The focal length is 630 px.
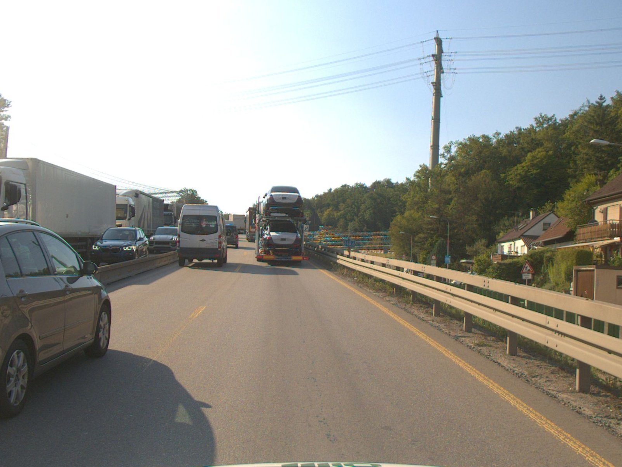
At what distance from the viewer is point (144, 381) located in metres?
6.43

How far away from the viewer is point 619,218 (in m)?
42.0

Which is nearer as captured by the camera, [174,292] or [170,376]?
[170,376]

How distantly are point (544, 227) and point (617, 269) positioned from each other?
40045 millimetres

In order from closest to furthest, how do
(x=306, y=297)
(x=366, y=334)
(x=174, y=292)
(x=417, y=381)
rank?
(x=417, y=381) → (x=366, y=334) → (x=306, y=297) → (x=174, y=292)

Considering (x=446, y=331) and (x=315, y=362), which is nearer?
(x=315, y=362)

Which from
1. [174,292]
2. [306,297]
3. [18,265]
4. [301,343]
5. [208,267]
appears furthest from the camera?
[208,267]

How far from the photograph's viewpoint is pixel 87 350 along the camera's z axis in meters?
6.98

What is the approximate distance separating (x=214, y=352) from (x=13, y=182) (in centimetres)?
1661

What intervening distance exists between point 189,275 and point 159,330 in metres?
12.0

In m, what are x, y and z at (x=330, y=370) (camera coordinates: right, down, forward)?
(0.21, 1.45, 7.00)

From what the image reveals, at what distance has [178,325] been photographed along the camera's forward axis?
10172 mm

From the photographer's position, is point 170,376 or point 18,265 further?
point 170,376

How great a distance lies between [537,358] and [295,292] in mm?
8401

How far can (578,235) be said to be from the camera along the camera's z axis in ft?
153

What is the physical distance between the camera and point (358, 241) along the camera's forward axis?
24.7 metres

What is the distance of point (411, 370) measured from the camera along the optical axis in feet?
23.5

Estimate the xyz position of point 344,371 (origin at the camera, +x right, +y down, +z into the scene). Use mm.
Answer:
(372, 1452, 6980)

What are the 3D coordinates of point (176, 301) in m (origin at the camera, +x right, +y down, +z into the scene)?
(-2.98, 1.42, 13.85)

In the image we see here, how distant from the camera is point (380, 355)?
7.90 m

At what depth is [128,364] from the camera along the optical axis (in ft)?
23.4

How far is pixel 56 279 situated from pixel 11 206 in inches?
666

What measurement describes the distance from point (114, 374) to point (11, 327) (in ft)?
6.07
